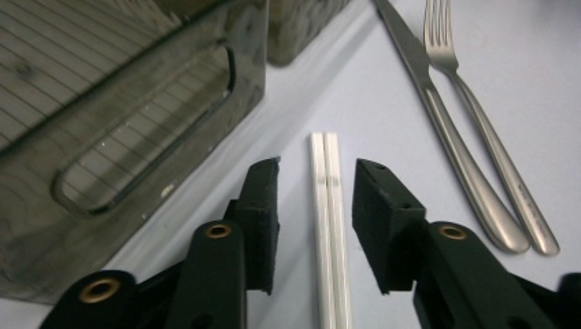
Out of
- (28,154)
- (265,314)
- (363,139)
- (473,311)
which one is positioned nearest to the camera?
(473,311)

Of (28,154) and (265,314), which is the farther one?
(265,314)

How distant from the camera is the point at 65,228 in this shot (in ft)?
0.327

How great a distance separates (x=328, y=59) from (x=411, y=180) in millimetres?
105

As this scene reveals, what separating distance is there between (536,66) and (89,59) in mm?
326

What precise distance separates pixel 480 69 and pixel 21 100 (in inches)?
12.13

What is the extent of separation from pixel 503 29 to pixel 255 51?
23.3cm

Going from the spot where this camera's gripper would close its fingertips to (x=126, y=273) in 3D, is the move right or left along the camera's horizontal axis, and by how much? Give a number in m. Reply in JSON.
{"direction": "left", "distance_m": 0.044}

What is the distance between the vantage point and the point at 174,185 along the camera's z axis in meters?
0.149

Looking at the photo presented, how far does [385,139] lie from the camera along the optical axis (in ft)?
0.603

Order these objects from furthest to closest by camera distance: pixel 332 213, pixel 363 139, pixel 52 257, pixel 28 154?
pixel 363 139 → pixel 332 213 → pixel 52 257 → pixel 28 154

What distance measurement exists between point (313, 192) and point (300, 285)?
1.89 inches

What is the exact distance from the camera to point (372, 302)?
13.6 centimetres

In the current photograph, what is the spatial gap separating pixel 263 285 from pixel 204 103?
13.1cm

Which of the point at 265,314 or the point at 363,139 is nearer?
the point at 265,314

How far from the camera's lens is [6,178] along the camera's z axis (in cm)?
7.5

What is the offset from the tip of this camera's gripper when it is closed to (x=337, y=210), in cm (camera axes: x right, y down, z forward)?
(1.5, 1.7, 4.4)

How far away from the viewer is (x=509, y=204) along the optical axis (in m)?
0.168

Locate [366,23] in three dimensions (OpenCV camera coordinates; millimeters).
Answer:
(61, -114, 240)

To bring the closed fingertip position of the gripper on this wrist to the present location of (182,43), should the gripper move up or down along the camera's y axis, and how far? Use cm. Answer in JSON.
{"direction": "up", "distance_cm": 5.0}

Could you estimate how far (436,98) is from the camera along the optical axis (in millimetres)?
197

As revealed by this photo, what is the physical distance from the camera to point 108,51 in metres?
0.196

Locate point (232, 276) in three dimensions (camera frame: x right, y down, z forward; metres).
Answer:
(-0.011, 0.021, 0.057)

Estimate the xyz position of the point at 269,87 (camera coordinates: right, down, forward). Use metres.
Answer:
(-0.014, -0.052, 0.197)

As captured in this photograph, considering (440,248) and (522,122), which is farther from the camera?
(522,122)

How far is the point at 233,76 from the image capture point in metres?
0.143

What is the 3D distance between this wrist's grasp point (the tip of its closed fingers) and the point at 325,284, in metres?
0.054
